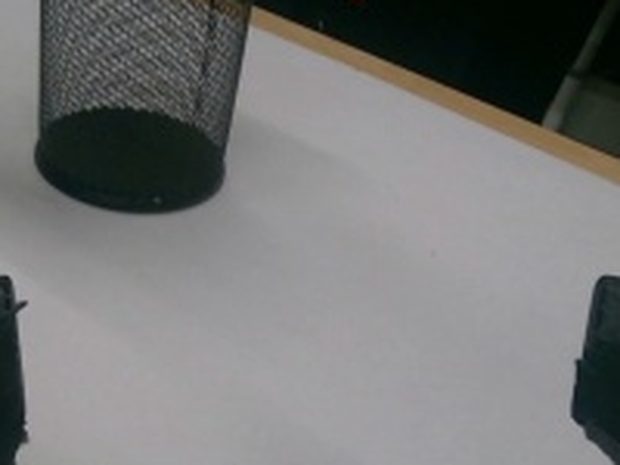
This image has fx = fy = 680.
Which is further off, pixel (113, 370) or pixel (426, 227)?
A. pixel (426, 227) B. pixel (113, 370)
A
Is the camera closer to pixel (469, 72) than to pixel (460, 218)?
A. No B. Yes
A
how far between pixel (460, 218) and pixel (113, 370)
A. 189 mm B. 101 mm
A
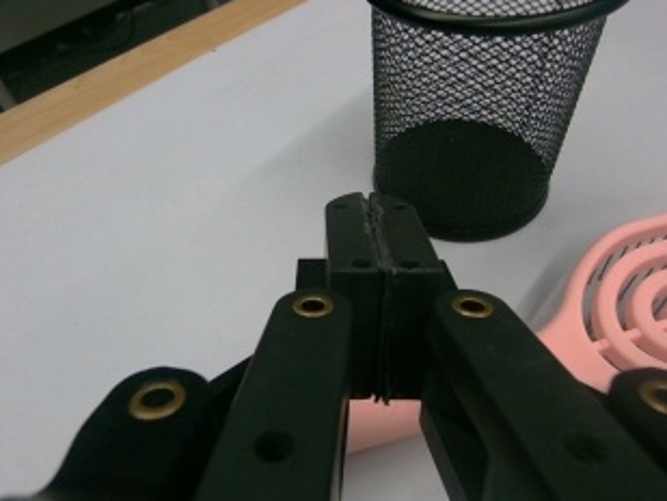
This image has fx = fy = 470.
Which is further off, pixel (46, 104) or pixel (454, 188)?
A. pixel (46, 104) B. pixel (454, 188)
A
Is the camera closer to pixel (622, 55) than to pixel (186, 225)?
A. No B. Yes
A
how far between pixel (661, 448) and pixel (186, 225)
A. 102 mm B. 212 mm C. 443 mm
B
